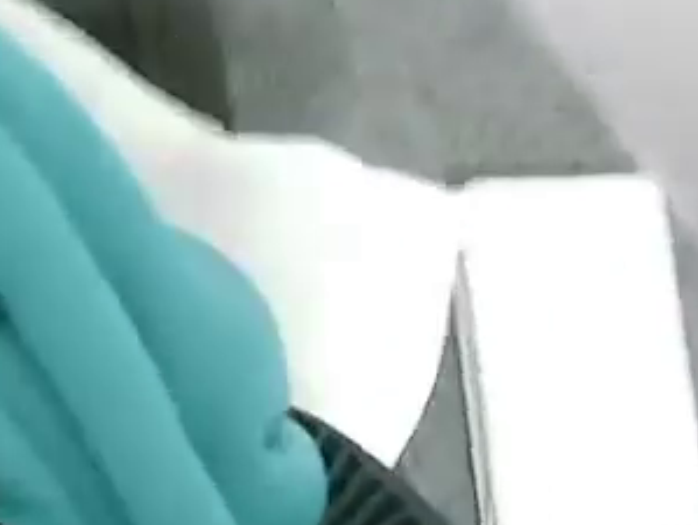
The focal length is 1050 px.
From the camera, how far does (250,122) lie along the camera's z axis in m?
0.296

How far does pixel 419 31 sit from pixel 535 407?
119 millimetres

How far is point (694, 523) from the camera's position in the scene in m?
0.333

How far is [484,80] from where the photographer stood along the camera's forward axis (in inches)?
13.04

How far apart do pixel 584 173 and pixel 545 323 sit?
5.4cm

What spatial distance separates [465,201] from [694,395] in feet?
0.337

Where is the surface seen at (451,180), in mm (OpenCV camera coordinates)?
(31, -25, 321)

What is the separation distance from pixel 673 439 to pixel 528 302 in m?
0.065

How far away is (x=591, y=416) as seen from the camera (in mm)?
323

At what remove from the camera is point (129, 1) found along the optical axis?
0.287 m

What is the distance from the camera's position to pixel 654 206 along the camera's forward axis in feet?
1.140

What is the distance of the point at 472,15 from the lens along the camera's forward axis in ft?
1.097

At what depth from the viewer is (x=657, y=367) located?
0.337 metres

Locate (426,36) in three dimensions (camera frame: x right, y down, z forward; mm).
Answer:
(23, -69, 325)

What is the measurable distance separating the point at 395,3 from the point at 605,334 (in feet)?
0.395

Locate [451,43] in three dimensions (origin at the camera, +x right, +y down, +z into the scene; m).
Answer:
(0.032, -0.068, 0.329)

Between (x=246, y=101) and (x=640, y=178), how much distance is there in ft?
0.440

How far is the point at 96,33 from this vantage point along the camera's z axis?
281 mm
